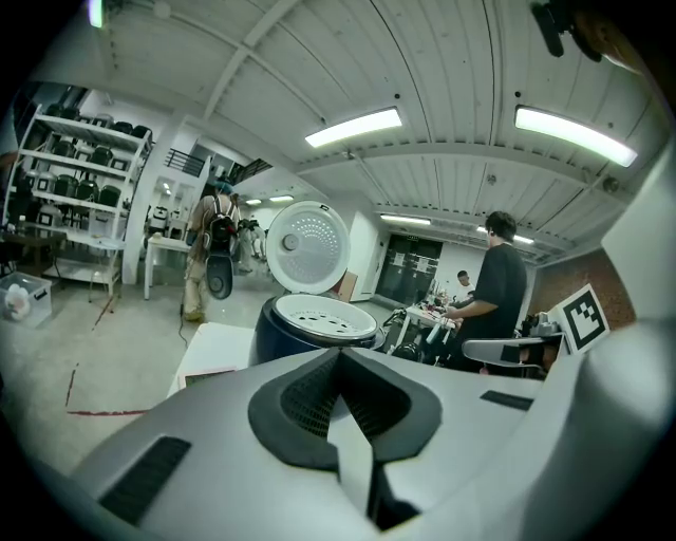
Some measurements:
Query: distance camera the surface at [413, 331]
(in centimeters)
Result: The camera is 182.9 centimeters from the surface at [413, 331].
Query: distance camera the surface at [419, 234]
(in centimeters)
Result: The camera is 430.9 centimeters from the surface at [419, 234].
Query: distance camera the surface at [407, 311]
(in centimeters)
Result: The camera is 183.0 centimeters from the surface at [407, 311].
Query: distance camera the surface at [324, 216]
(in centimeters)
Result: The camera is 45.9 centimeters from the surface at [324, 216].
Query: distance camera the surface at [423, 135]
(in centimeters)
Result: The camera is 150.1 centimeters from the surface at [423, 135].
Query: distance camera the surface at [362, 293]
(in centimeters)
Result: The camera is 456.4 centimeters from the surface at [362, 293].
